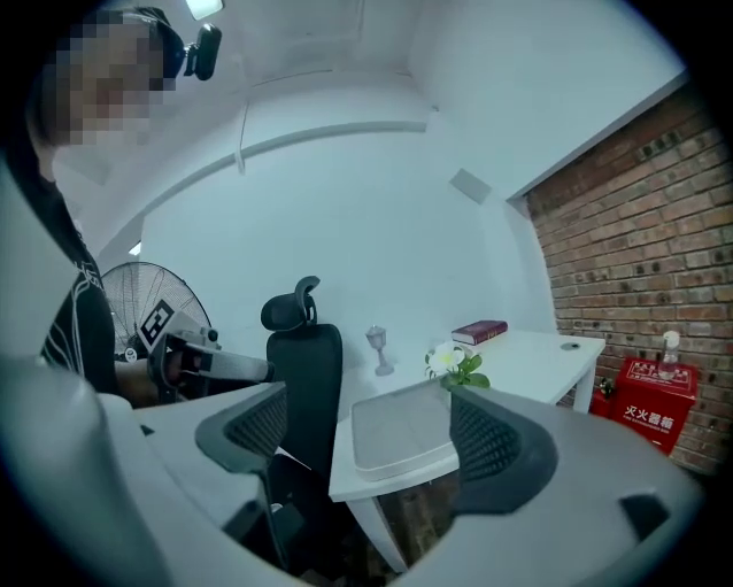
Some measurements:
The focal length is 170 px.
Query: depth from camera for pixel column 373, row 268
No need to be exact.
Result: 81 centimeters
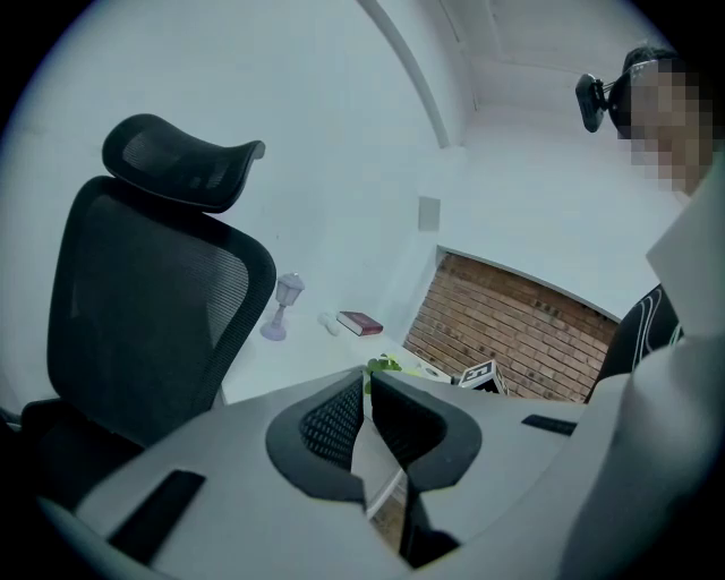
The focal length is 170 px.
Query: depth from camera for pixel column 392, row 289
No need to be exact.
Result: 112 centimeters
